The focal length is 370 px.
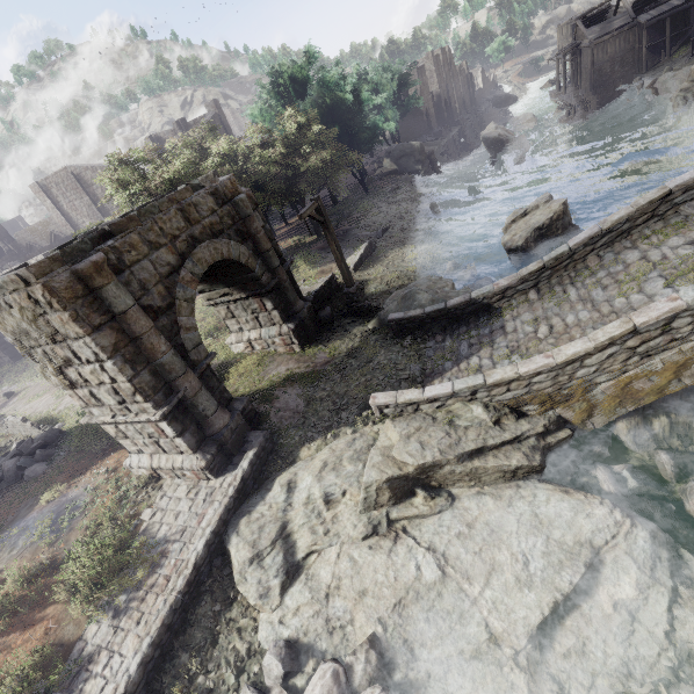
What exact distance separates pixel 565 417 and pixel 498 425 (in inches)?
58.4

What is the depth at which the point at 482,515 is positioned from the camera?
7437 mm

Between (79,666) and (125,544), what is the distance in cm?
226

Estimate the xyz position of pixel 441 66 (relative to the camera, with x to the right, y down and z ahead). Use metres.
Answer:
(17.84, -53.06, 69.32)

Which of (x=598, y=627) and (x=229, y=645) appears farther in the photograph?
(x=229, y=645)

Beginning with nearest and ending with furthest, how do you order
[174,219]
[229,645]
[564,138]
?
[229,645] < [174,219] < [564,138]

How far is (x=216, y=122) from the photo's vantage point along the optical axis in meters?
41.5

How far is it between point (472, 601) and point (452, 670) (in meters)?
1.04

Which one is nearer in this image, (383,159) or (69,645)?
(69,645)

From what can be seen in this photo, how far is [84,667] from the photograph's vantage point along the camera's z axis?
6799mm

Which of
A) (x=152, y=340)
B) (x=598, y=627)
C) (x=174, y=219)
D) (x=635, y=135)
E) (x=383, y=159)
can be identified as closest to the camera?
(x=598, y=627)

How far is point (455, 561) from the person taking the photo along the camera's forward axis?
22.8 ft

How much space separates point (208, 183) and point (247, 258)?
237 centimetres

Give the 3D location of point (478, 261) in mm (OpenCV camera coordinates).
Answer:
(6699, -4382, 18876)

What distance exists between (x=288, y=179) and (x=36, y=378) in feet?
64.0

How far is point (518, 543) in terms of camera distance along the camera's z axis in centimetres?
685

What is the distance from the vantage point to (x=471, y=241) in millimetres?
21396

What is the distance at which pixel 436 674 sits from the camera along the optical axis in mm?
6100

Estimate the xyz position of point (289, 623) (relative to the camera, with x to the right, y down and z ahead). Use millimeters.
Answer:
(-1043, 4996, 6805)

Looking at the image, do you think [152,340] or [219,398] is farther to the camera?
[219,398]

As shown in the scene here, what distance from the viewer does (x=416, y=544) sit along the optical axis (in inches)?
288

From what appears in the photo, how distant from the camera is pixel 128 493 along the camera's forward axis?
10009mm

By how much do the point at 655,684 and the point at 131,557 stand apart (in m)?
9.61
